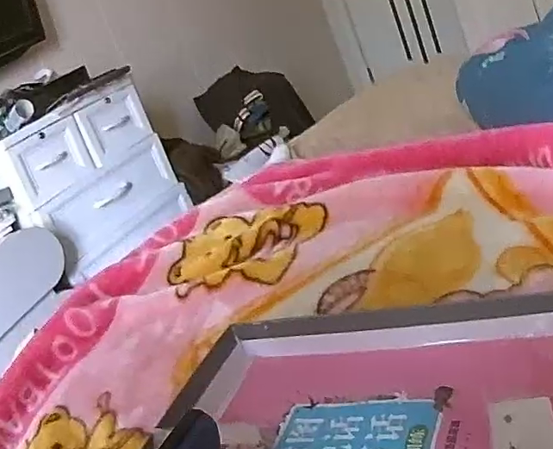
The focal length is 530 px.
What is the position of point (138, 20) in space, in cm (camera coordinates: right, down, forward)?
(-64.8, -88.6, 216.3)

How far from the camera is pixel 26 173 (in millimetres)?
1405

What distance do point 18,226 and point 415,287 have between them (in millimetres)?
1346

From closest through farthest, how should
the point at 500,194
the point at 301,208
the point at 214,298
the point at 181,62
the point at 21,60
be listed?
the point at 500,194
the point at 214,298
the point at 301,208
the point at 21,60
the point at 181,62

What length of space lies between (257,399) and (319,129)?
967mm

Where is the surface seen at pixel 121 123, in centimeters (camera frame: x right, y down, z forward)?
(-52.4, -33.3, 168.7)

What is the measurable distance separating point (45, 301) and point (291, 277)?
3.280 feet

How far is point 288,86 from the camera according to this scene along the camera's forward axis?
96.83 inches

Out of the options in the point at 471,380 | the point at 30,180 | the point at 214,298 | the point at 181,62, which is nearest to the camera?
the point at 471,380

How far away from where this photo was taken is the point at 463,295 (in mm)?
444

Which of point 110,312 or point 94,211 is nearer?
point 110,312

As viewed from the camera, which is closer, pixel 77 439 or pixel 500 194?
pixel 77 439

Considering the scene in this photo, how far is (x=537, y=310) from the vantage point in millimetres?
349

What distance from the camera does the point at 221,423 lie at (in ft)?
1.378

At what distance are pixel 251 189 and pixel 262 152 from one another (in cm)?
119.5

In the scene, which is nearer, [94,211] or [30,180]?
[30,180]

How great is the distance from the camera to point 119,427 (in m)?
0.480

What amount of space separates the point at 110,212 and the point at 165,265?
3.170 feet

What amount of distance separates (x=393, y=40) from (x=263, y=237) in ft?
9.841

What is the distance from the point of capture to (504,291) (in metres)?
0.424

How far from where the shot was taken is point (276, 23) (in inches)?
117.61

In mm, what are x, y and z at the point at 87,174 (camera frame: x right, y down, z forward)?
(-595, -160, 1571)

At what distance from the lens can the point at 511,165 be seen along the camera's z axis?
58.1 cm
